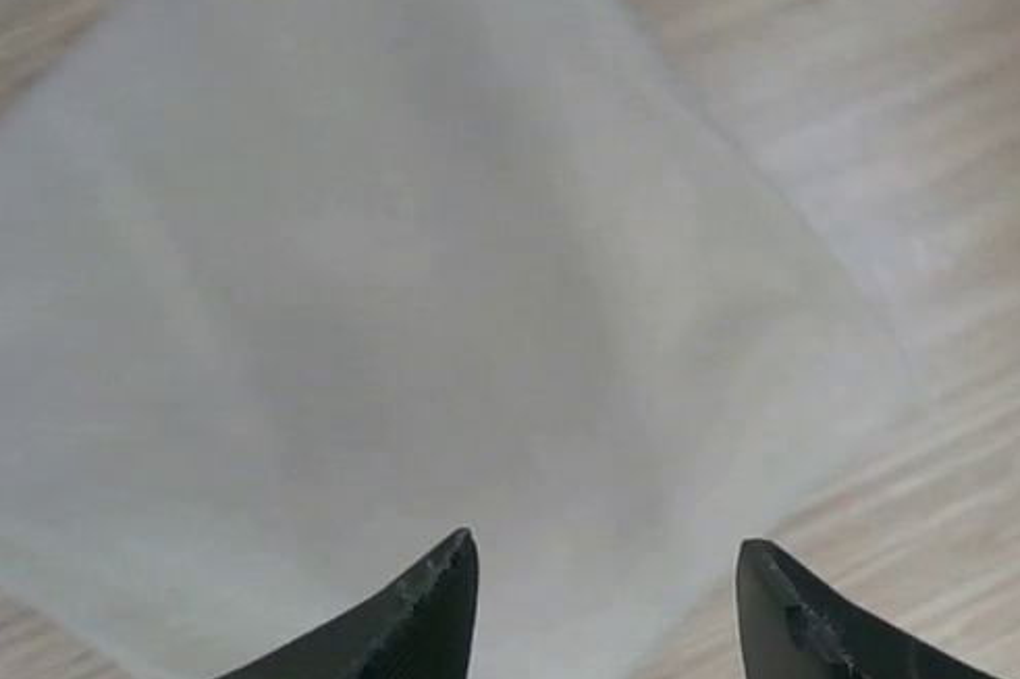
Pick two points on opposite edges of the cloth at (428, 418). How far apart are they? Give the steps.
Physical size: about 23.3 cm
Edges: (73, 55), (651, 646)
Apparent size = sqrt((651 - 73)^2 + (646 - 55)^2) = 827 px
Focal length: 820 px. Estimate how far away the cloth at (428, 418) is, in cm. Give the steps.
Distance = focal length * physical size / apparent size = 820 * 23.3 / 827 = 23.1 cm
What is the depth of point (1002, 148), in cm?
24.9
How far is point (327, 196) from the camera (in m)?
0.22
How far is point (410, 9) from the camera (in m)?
0.21
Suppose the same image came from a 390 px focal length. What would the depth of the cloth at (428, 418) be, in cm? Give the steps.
Distance = focal length * physical size / apparent size = 390 * 23.3 / 827 = 11.0 cm
